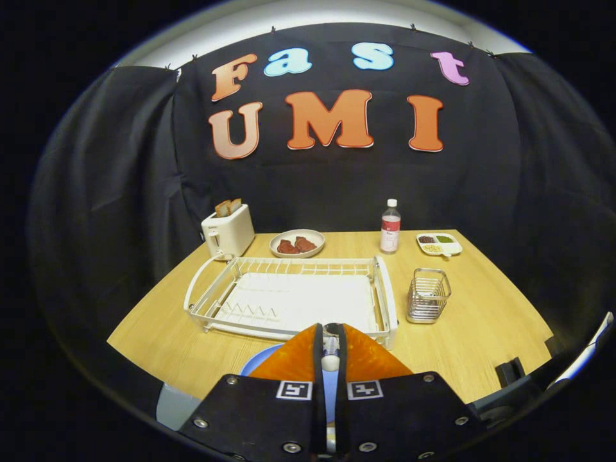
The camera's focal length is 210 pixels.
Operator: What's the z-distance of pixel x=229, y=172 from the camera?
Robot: 35.1 in
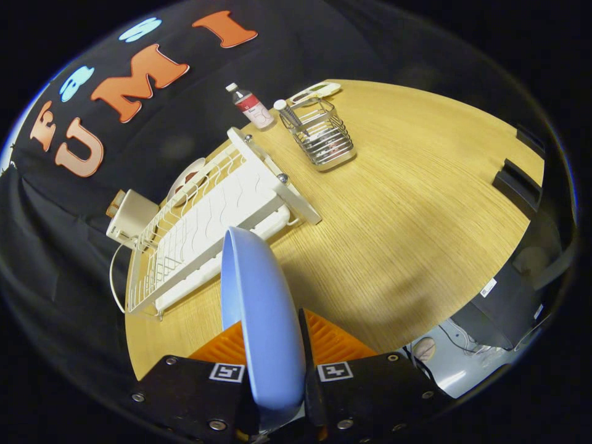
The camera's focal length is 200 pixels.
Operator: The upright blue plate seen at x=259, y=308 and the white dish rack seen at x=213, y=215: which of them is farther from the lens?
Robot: The white dish rack
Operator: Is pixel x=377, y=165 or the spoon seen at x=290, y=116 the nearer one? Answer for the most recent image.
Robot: The spoon seen at x=290, y=116
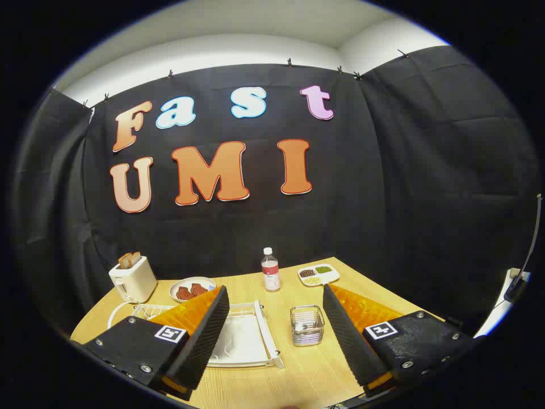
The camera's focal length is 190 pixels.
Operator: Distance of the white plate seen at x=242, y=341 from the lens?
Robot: 12.9 in
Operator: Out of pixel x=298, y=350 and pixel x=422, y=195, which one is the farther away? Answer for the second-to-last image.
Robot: Pixel x=422, y=195
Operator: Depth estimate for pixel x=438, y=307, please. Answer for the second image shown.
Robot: 4.5 in
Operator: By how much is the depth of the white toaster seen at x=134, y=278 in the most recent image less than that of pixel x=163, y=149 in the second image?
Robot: 6.9 in
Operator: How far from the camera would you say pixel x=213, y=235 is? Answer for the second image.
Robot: 12.8 in
